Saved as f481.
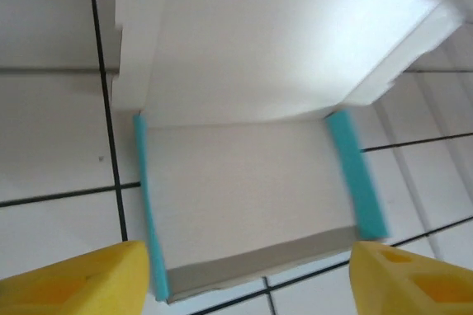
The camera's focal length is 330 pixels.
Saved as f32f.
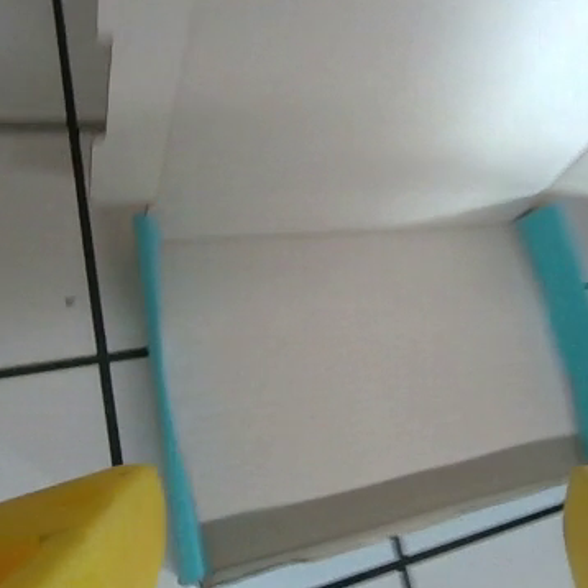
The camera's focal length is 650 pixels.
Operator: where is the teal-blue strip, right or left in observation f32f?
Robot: left
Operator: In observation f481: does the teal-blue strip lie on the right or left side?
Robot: left
